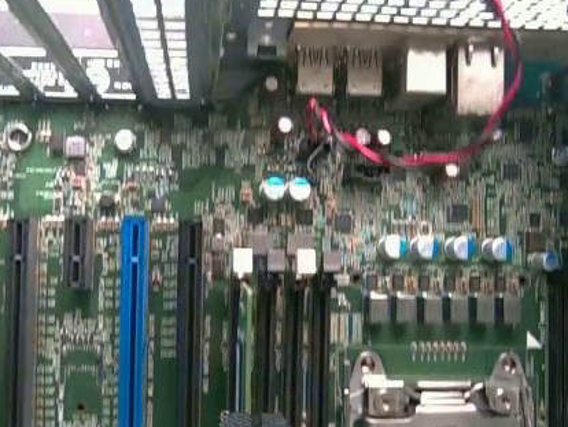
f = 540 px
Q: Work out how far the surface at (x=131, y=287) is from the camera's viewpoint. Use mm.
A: About 189 mm.
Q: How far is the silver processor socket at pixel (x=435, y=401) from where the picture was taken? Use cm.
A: About 20.7 cm.
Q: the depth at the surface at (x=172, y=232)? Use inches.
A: About 7.9 in.
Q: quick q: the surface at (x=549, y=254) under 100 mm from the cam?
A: No.
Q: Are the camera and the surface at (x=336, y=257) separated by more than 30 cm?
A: No.
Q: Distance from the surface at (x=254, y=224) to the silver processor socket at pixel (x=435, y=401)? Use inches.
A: About 3.7 in.
